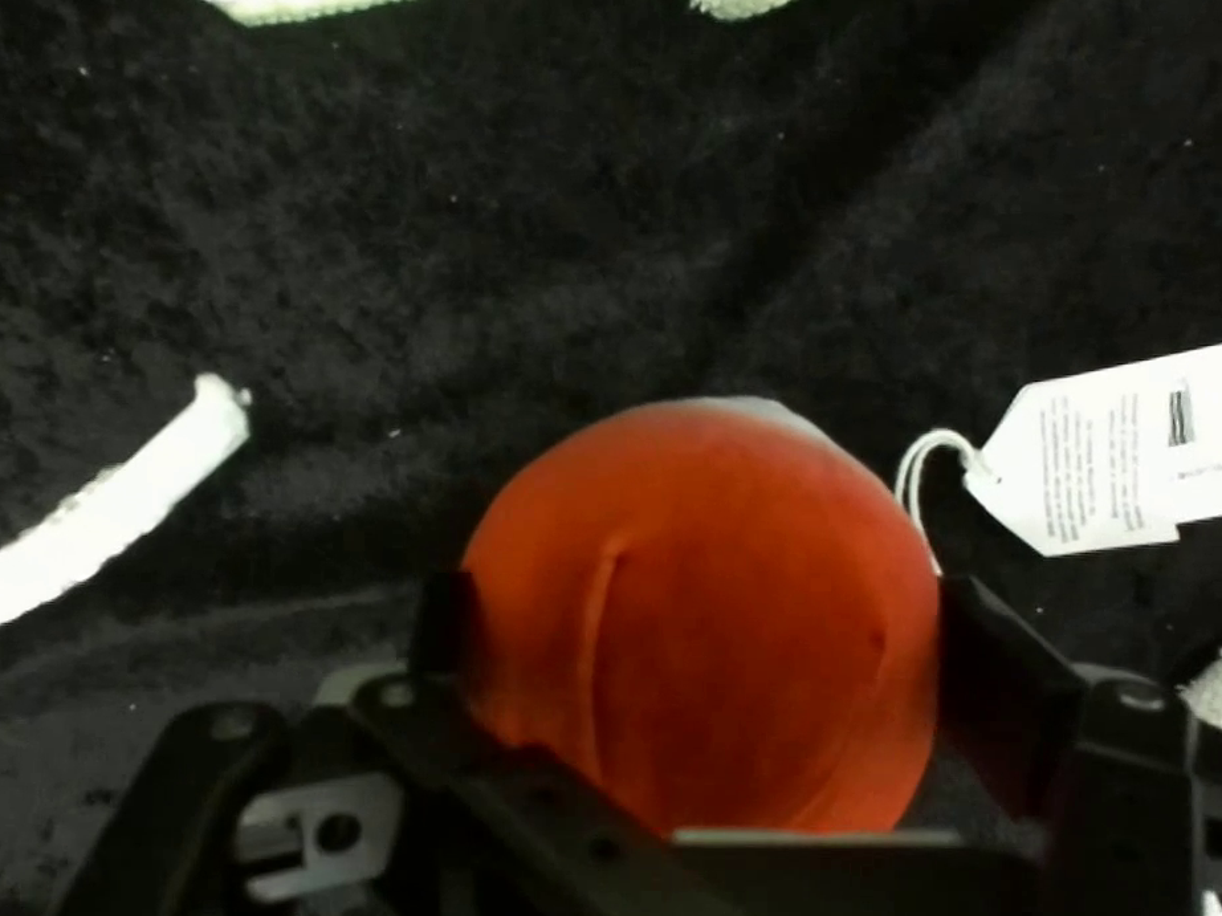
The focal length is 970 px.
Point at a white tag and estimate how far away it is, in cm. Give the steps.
Location: (1123, 450)
Opposite edges: (1094, 373), (1130, 546)
Apparent size = √((1130 − 1094)² + (546 − 373)²) = 177 px
Physical size ≈ 3.4 cm
Distance from the camera = focal length × physical size / apparent size = 970 × 3.4 / 177 = 18.6 cm
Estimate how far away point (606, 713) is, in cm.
13.4
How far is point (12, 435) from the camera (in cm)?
19.7
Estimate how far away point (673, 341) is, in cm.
18.6
